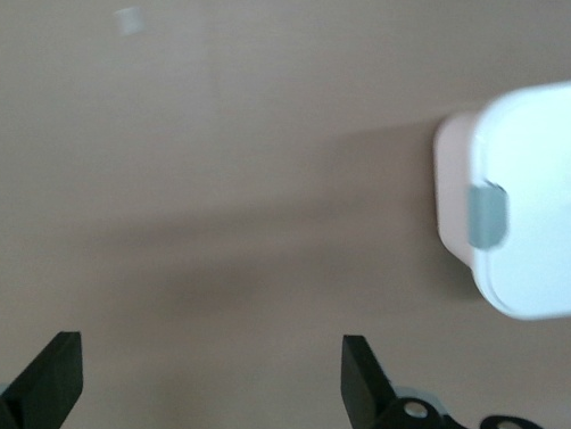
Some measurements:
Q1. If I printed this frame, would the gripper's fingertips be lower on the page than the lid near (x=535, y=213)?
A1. Yes.

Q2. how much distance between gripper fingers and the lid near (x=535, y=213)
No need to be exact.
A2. Measured from the fingertips, the lid near (x=535, y=213) is 40 centimeters away.

